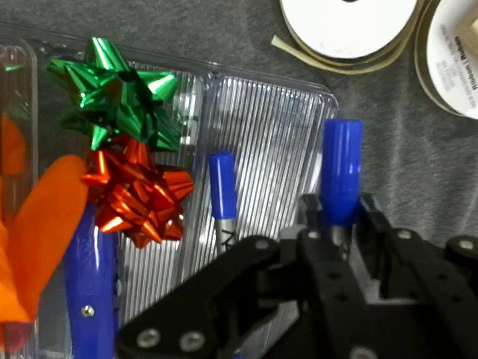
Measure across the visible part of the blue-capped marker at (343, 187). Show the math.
Actual size ~ 1.7 cm
Edge pixels: (320, 186), (359, 189)
Size in pixels = sqrt((359 - 320)**2 + (189 - 186)**2) = 39 px
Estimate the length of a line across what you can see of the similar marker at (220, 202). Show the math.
Actual size ~ 1.8 cm
Edge pixels: (211, 203), (237, 201)
Size in pixels = sqrt((237 - 211)**2 + (203 - 201)**2) = 26 px
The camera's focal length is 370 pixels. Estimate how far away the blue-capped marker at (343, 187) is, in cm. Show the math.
Distance = focal length * actual size / size in pixels = 370 * 1.7 / 39 = 16.1 cm
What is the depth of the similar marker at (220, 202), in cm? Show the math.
Distance = focal length * actual size / size in pixels = 370 * 1.8 / 26 = 25.6 cm
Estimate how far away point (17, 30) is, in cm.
22.2
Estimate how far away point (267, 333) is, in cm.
29.8
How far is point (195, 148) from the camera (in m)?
0.243
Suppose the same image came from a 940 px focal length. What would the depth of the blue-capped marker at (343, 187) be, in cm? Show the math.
Distance = focal length * actual size / size in pixels = 940 * 1.7 / 39 = 41.0 cm
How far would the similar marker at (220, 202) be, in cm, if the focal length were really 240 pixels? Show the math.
Distance = focal length * actual size / size in pixels = 240 * 1.8 / 26 = 16.6 cm
